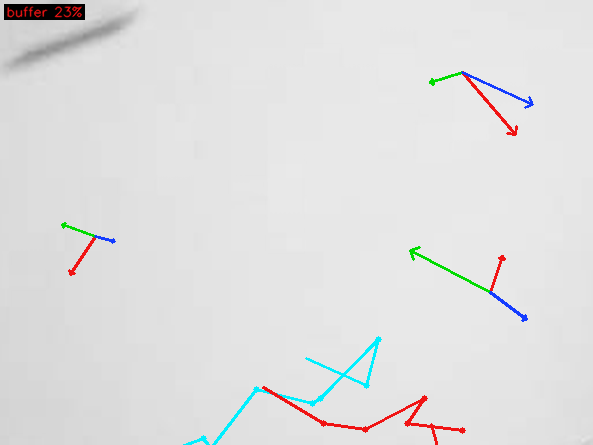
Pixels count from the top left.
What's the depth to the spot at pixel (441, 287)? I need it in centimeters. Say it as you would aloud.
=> Eighty-five centimetres.
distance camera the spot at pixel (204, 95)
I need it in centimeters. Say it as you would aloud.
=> Eighty-two centimetres.
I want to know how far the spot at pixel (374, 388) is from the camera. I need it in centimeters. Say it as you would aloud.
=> Eighty-five centimetres.
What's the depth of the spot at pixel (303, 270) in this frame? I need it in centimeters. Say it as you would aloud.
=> Eighty-four centimetres.
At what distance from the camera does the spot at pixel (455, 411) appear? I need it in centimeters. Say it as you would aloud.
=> Eighty-six centimetres.
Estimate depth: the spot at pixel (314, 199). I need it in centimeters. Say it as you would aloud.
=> Eighty-three centimetres.
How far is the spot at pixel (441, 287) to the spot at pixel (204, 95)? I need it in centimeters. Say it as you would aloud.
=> Twenty-four centimetres.
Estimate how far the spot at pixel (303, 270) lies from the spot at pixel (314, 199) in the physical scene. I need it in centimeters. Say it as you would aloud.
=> Six centimetres.
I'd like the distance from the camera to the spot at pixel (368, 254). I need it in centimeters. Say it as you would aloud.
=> Eighty-four centimetres.
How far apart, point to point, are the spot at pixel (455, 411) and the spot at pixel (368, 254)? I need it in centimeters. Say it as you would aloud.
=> Fifteen centimetres.
